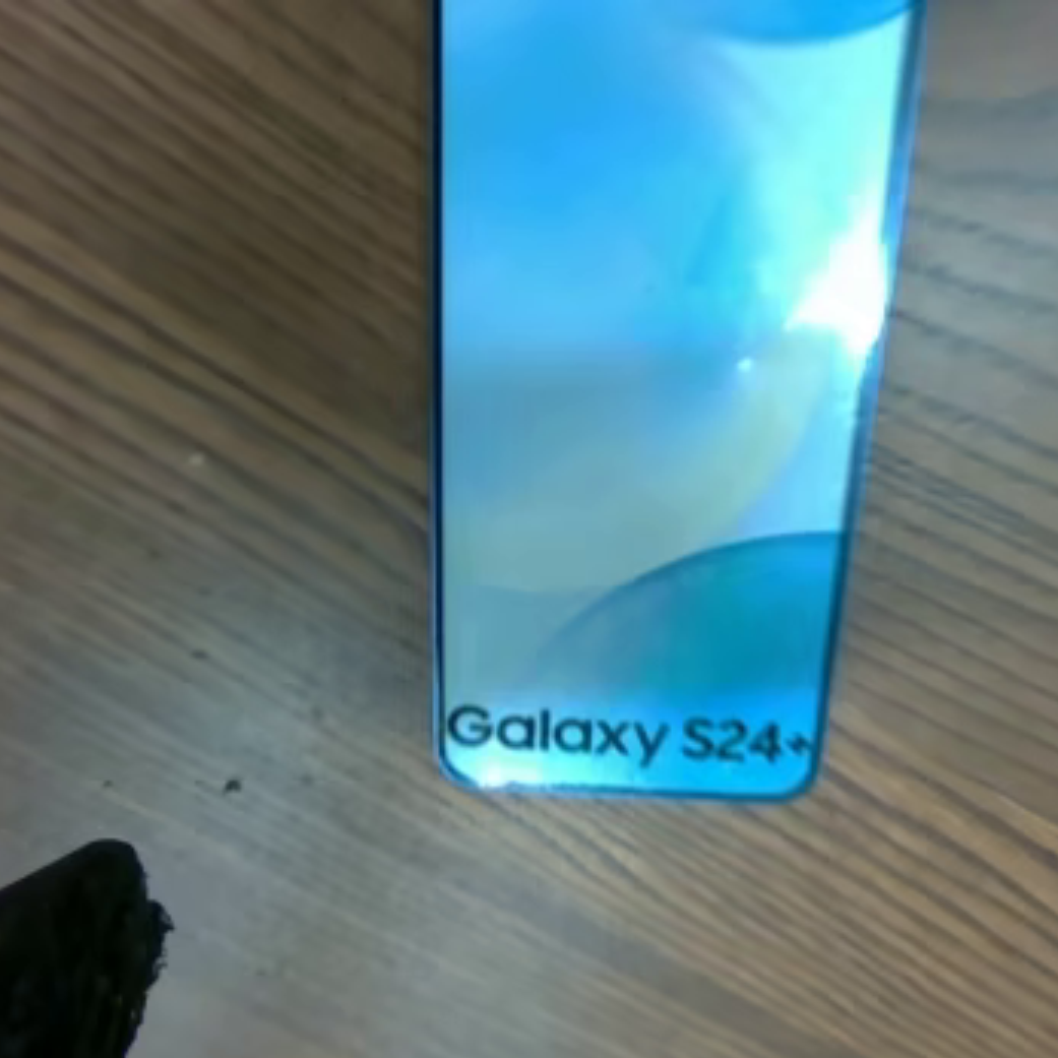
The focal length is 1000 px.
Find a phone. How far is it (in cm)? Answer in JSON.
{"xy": [678, 132], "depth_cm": 15.4}
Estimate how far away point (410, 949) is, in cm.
21.7
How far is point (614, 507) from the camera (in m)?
0.175
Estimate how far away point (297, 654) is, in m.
0.193
